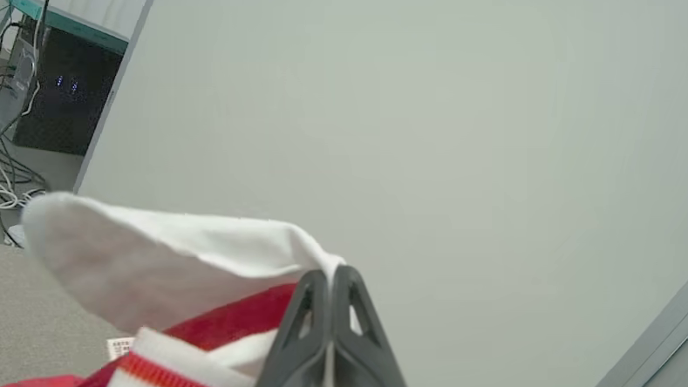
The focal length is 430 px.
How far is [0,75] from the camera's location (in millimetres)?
1436

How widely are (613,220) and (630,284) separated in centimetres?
7.0

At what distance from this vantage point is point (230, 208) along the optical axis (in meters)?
0.712

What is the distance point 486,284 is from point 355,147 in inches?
10.17

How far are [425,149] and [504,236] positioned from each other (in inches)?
5.89

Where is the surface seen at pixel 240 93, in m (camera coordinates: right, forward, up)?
(-0.178, 0.747, 0.169)

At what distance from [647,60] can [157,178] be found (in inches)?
30.22

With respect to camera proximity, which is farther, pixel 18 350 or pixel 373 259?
pixel 373 259

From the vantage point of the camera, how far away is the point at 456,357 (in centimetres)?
52.3

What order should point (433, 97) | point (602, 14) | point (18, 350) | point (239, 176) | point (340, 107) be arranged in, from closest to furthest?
point (18, 350), point (602, 14), point (433, 97), point (340, 107), point (239, 176)

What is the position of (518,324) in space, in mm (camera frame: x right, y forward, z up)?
(203, 497, -153)

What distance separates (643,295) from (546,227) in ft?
0.382

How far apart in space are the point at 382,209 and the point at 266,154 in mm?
226

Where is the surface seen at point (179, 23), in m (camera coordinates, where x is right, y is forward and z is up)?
(-0.314, 0.839, 0.322)

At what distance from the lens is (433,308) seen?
544mm

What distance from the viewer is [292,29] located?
0.707 metres

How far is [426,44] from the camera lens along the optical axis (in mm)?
595

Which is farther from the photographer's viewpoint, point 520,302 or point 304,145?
point 304,145

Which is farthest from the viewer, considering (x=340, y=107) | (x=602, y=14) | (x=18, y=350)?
(x=340, y=107)

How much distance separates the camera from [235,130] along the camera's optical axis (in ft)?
2.439

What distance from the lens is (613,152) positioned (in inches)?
18.69

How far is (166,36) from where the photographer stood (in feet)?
2.809

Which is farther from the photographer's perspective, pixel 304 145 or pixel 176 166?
pixel 176 166
